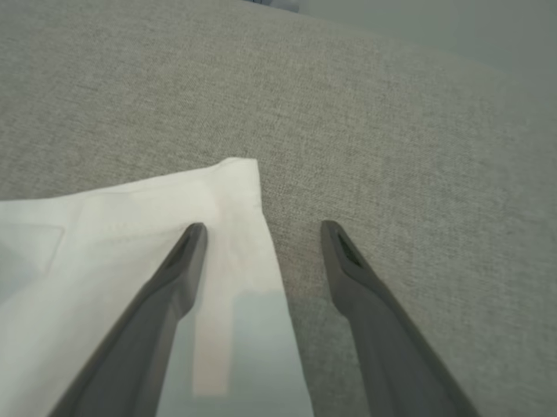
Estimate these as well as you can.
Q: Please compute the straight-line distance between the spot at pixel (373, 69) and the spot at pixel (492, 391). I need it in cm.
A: ~16.4 centimetres
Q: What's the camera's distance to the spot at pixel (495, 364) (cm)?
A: ~11.5 centimetres
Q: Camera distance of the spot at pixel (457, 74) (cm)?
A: ~18.1 centimetres
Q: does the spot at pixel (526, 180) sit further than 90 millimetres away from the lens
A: yes
